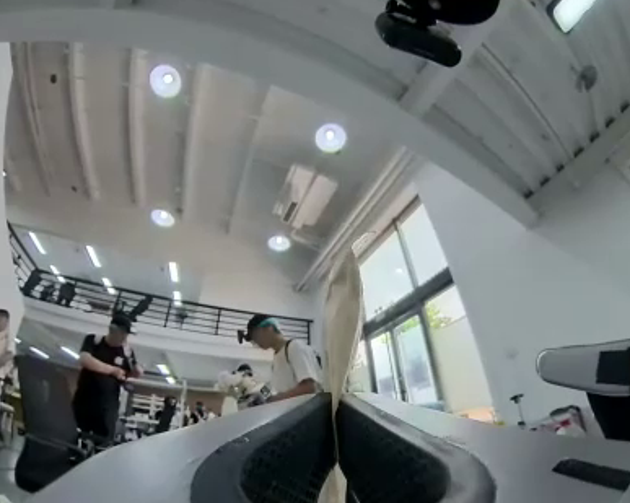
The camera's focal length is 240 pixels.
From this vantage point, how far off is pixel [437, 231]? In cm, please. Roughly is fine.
Estimated at 345 centimetres.
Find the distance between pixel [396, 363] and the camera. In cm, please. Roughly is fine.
Roughly 381 centimetres from the viewpoint.
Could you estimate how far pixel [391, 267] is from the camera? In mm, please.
The depth is 4729 millimetres.
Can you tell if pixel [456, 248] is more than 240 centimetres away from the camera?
yes
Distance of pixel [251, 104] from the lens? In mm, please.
Close to 4462 millimetres.
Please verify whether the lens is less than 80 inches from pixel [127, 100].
no
